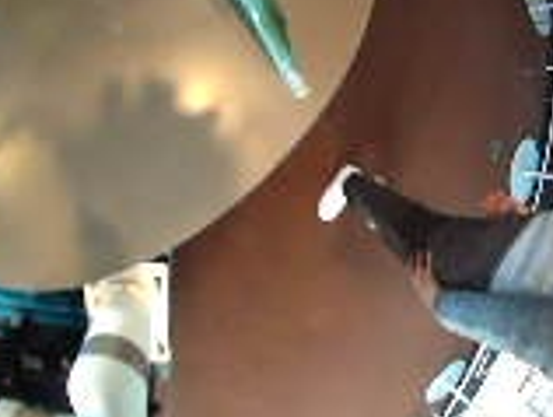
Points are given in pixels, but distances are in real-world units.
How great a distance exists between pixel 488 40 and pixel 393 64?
979 millimetres

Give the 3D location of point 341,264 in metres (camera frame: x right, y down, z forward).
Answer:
(0.336, 0.297, 1.338)

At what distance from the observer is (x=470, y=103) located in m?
1.349

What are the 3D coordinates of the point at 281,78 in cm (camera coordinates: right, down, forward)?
(0.1, -16.1, 31.4)

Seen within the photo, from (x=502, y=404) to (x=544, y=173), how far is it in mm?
2389

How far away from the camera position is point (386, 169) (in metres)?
1.291

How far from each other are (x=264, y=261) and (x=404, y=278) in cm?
92.0

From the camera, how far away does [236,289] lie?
121.7 cm

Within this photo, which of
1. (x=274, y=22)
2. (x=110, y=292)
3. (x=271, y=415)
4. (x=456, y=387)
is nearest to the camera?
(x=274, y=22)

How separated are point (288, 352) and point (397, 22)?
1904 millimetres

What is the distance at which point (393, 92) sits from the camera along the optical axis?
3.961 feet

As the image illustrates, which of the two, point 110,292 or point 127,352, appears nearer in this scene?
point 127,352

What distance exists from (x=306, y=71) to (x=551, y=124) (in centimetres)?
282.0

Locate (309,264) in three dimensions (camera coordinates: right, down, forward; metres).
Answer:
(0.160, 0.279, 1.288)

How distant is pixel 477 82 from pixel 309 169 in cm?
135.7

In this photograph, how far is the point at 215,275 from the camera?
1177mm

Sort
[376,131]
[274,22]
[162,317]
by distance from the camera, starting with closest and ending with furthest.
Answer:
[274,22] → [162,317] → [376,131]

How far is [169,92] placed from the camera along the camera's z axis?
0.953 feet

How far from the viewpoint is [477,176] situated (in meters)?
1.493

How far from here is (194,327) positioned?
119.6 cm

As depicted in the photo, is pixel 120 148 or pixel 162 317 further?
pixel 162 317

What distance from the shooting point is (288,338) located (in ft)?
4.417
